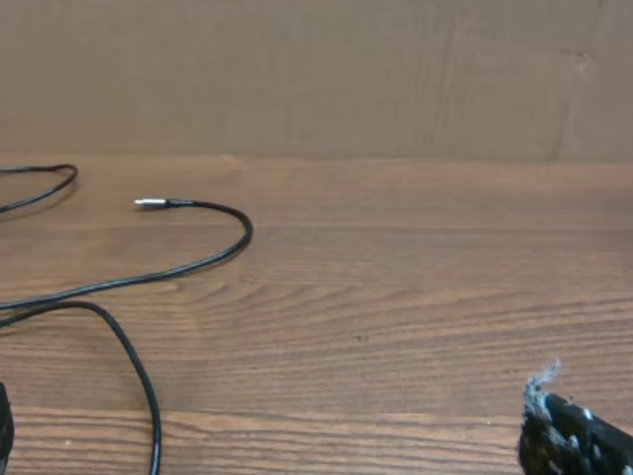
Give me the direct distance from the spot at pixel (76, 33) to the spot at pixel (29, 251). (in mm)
258 mm
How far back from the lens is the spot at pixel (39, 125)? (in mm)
587 mm
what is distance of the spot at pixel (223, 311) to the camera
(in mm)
374 mm
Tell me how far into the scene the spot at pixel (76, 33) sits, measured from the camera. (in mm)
538 mm
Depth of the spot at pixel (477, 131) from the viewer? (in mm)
617 mm
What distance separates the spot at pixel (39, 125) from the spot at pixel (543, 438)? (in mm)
636 mm
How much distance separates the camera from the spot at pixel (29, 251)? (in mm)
425 mm
